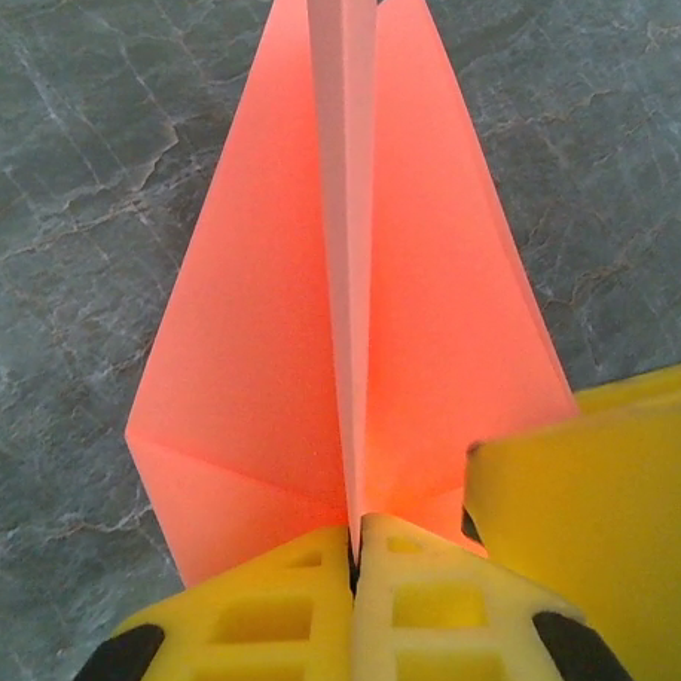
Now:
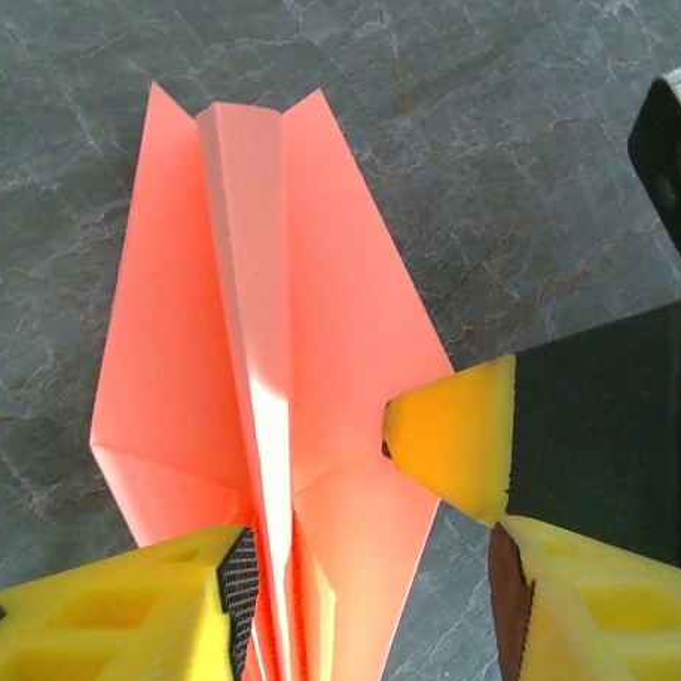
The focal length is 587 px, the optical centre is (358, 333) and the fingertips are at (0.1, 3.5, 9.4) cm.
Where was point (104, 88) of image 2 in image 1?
[69, 50]
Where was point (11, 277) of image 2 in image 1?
out of view
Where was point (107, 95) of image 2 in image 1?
[72, 59]
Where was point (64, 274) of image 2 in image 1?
[21, 275]
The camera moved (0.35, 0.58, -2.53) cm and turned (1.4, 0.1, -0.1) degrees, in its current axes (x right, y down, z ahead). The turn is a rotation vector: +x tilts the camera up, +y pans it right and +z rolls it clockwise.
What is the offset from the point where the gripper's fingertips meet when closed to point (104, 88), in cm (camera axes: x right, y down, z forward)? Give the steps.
In image 1: (69, 50)
Lens distortion: small
Without the rotation = (69, 50) rotated by (-1.4, -0.1, 0.1) degrees = (71, 67)
Shift in x = 71 - 104 = -33 px
Pixels from centre = 71 - 358 = -287 px
Depth = (focal length * move right - pixels from centre * move ahead) / shift = (587 * 0.35 - (-287) * (-2.53)) / (-33) = (205.45 - 726.11) / (-33) = -520.66 / (-33) = 15.8 cm
Right of the camera = (x - centre x) * depth / focal length = (104 - 358) * 15.8 / 587 = -6.8 cm
Down from the camera = (y - centre y) * depth / focal length = (88 - 333) * 15.8 / 587 = -6.6 cm
Offset = (right, down, depth) - fingertips = (-6.8, -6.6, 15.8) - (0.1, 3.5, 9.4) = (-6.9, -10.1, 6.4) cm
Between the fingers? no
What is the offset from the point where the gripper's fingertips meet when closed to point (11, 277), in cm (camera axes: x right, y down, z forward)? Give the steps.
In image 1: out of view, so can't triangulate
Estimated depth ~ 14.3 cm
Right of the camera ~ -8.6 cm
Down from the camera ~ -1.4 cm
Offset = (right, down, depth) - fingertips = (-8.6, -1.4, 14.3) - (0.1, 3.5, 9.4) = (-8.7, -4.9, 4.9) cm
Between the fingers? no
